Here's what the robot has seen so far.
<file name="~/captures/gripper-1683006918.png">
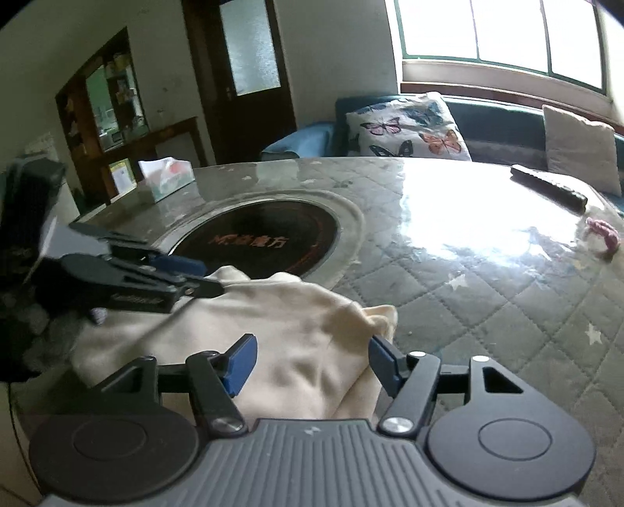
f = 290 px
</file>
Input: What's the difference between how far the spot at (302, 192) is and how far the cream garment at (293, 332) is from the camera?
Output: 10.4 inches farther.
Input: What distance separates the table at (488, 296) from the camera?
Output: Close to 8.5 inches.
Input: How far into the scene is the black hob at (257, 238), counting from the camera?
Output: Roughly 14.3 inches from the viewpoint.
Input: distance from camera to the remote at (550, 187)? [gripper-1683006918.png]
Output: 13.9 inches from the camera.
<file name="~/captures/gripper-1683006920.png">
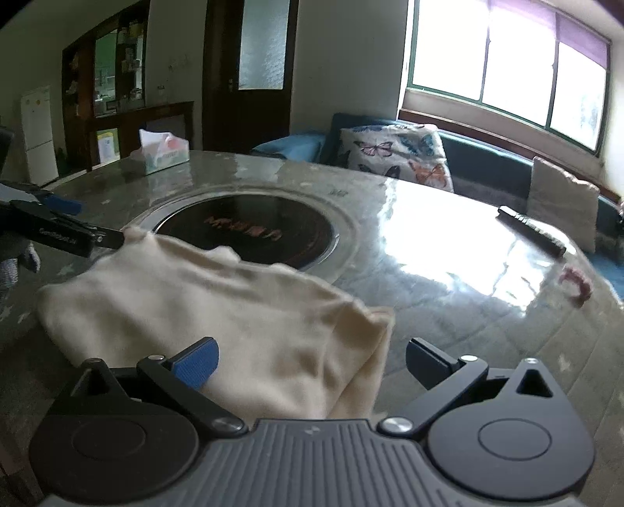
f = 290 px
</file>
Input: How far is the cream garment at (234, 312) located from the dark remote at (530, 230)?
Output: 20.5 inches
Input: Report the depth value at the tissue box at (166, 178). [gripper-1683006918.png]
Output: Its depth is about 22.2 inches.
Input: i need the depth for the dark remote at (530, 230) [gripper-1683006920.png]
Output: 16.5 inches from the camera.
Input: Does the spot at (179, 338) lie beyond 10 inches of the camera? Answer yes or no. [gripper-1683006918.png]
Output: No
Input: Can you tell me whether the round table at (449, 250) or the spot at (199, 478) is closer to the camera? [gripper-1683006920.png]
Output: The spot at (199, 478) is in front.
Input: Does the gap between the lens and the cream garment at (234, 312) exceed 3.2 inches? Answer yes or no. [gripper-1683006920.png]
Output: Yes
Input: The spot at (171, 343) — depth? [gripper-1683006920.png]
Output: It's 6.3 inches away.
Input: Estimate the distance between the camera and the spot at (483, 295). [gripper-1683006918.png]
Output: 8.6 inches.
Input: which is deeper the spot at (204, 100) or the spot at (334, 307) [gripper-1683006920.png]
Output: The spot at (204, 100) is the more distant one.
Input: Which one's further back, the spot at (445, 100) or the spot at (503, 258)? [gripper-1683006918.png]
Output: The spot at (445, 100) is the more distant one.
